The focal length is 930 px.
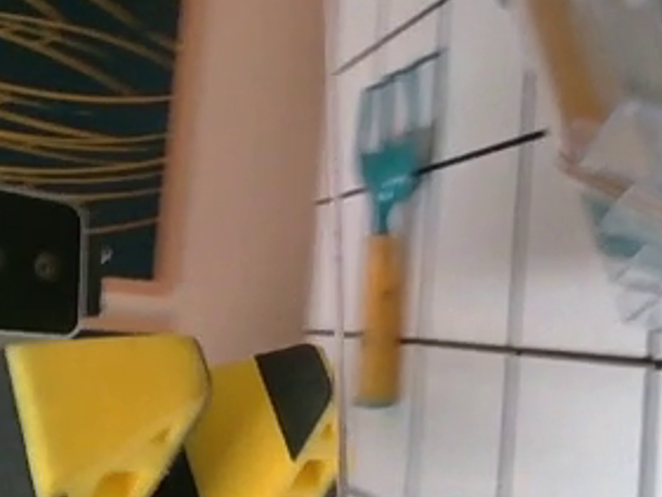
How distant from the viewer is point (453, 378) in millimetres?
487

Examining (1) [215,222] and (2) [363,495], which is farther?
(1) [215,222]

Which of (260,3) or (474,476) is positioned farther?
(260,3)

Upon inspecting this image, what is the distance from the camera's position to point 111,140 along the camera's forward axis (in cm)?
75.7

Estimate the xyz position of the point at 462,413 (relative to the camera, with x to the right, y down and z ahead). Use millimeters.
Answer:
(67, 84, 475)

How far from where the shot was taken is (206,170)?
77.7 centimetres

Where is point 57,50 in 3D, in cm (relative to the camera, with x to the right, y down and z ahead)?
(-22.0, -15.9, 74.7)

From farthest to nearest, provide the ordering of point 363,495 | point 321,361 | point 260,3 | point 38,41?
point 260,3 > point 38,41 > point 363,495 > point 321,361

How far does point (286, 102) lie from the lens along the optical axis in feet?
2.627

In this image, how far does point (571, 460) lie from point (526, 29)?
19.6cm

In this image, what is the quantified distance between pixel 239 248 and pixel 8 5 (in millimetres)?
267

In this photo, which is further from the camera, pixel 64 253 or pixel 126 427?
pixel 64 253

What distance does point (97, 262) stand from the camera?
0.289m

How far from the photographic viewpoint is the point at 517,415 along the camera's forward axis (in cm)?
42.6

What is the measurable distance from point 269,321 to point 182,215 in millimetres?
115

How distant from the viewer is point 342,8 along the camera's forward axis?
28.63 inches

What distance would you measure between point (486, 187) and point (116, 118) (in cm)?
38.8

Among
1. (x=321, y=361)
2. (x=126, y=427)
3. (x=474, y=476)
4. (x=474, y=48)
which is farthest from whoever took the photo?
(x=474, y=48)

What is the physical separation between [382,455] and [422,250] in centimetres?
12.9

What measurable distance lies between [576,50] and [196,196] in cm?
55.3

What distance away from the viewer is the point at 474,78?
19.63 inches

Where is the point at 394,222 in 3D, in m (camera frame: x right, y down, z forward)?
(0.038, -0.016, 0.562)

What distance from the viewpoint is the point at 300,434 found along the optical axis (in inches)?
8.69
